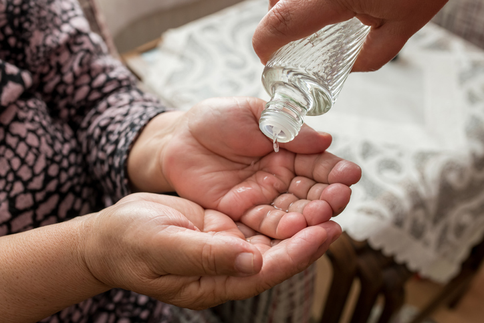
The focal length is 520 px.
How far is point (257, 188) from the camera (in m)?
0.346
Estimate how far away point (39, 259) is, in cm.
32.3
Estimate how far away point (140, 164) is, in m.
0.399
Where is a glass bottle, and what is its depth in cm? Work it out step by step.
Position in the image: (308, 77)
Opposite edges: (263, 132), (356, 19)
Apparent size = √((356 − 263)² + (132 − 19)²) = 146 px
Real size ≈ 9.0 cm
Depth = focal length × real size ÷ apparent size = 520 × 9.0 ÷ 146 = 32.1 cm
